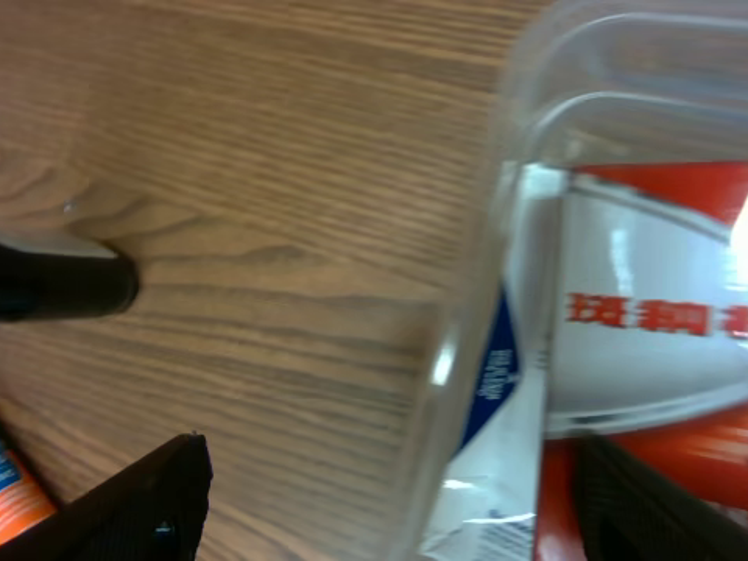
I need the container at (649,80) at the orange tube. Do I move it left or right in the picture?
left
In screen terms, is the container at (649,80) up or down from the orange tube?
up
